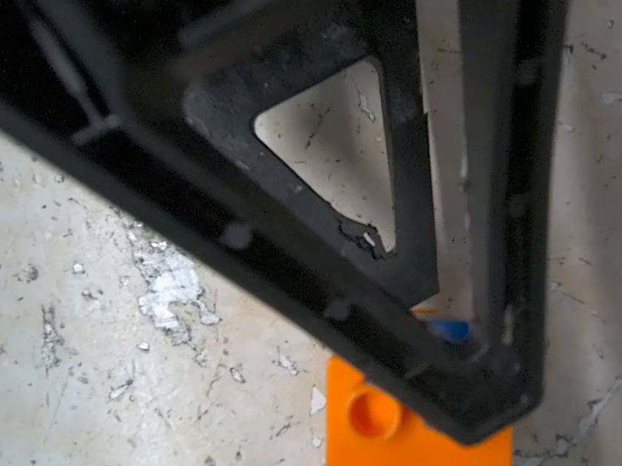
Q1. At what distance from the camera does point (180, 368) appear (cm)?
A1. around 17.7 centimeters

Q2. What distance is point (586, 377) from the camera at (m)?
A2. around 0.163 meters

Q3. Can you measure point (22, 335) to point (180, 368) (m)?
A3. around 0.052 meters

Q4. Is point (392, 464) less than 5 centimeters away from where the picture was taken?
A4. no

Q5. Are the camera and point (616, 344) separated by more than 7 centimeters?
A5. yes

